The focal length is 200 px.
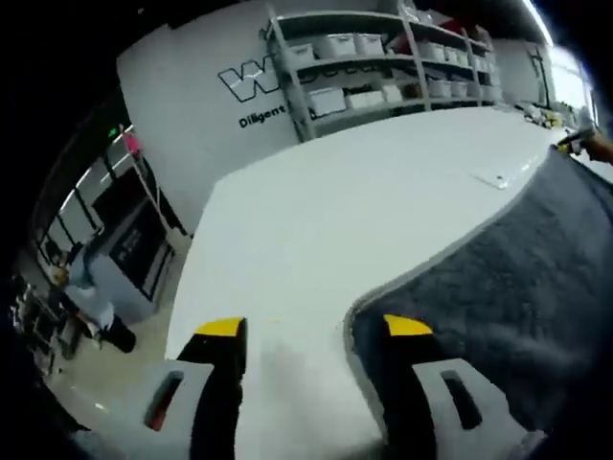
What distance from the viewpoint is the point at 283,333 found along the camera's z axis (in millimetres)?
145

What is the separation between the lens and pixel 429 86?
7.073 feet

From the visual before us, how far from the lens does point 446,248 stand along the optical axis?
15.5 centimetres

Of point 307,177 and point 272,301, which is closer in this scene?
point 272,301

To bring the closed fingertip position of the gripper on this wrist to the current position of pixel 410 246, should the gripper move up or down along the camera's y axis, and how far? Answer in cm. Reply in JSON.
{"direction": "up", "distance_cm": 3.4}

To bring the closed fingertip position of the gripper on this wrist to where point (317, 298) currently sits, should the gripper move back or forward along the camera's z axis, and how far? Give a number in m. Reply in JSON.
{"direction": "forward", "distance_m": 0.039}

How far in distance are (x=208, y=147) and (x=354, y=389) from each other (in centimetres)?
262.1

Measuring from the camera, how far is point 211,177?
227.8 centimetres

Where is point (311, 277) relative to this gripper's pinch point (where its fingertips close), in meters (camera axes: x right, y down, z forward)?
(0.004, -0.006, 0.060)

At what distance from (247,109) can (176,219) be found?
1.654 meters

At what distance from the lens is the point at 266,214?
0.315m

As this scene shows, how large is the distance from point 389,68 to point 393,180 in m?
3.291

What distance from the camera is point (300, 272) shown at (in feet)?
0.636

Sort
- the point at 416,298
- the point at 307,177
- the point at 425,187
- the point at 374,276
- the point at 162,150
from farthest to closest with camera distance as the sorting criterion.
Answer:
1. the point at 162,150
2. the point at 307,177
3. the point at 425,187
4. the point at 374,276
5. the point at 416,298

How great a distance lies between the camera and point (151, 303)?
4.372ft

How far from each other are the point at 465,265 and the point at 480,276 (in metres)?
0.017

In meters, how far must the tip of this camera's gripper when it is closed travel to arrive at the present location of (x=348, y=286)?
0.053

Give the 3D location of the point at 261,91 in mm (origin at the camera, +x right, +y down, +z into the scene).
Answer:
(-604, -1693, 2038)

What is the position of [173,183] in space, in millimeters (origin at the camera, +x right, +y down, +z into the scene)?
(-1716, -575, 2103)

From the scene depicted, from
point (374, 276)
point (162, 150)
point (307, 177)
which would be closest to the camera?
point (374, 276)

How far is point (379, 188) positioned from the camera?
277 millimetres

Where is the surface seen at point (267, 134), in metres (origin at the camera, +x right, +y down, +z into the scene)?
(-0.529, -1.178, 2.308)

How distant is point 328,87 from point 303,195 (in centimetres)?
260.1

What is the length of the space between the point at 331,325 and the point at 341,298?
0.082ft

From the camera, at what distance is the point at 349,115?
186.8 cm

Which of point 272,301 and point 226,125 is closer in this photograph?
point 272,301
